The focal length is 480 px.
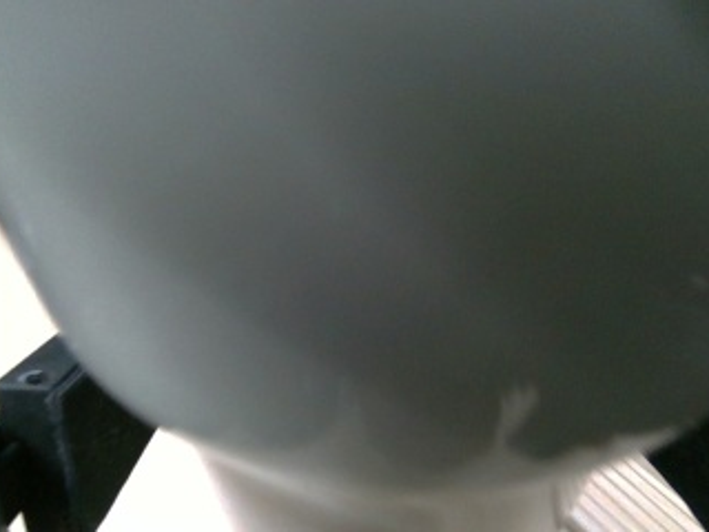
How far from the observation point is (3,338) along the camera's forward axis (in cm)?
25.0

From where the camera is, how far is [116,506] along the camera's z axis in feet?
0.588

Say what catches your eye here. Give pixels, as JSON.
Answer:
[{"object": "tumbler", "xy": [364, 222]}]

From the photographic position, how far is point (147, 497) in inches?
7.16

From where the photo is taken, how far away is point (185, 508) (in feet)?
0.585

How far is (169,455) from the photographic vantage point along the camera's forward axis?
19.6 centimetres
